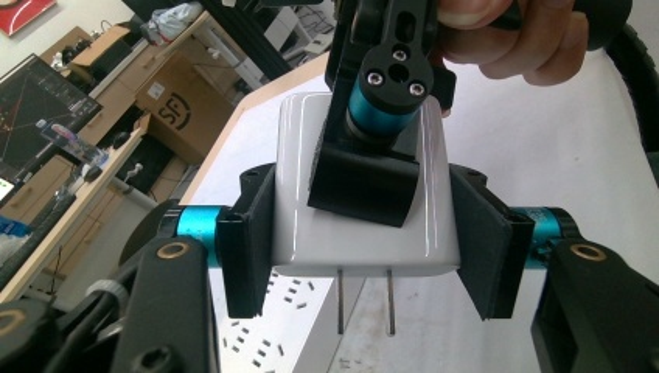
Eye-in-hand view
**Question:** Is point [98, 160] nearer the camera than the white charger at [361, 246], or is it the reverse? Reply in plain English.
**Answer:** The white charger at [361, 246] sits closer.

**Question:** I want to know how far point [572, 280] is from the camera. Reply in plain English.
**Answer:** Estimated at 0.06 metres.

**Question:** Need the camera-distance difference: point [297, 313] minus point [361, 252]. Reply in plain English.
**Answer:** Point [297, 313] is farther by 0.12 metres.

**Question:** From this vantage point, how far off is point [44, 221]? Reply in plain English.
**Answer:** I'd say 1.49 metres.

